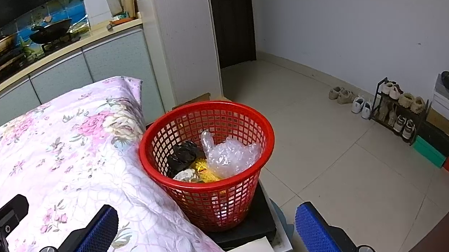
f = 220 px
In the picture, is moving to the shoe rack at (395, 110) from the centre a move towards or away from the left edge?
away from
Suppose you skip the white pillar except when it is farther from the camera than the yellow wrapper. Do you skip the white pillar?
no
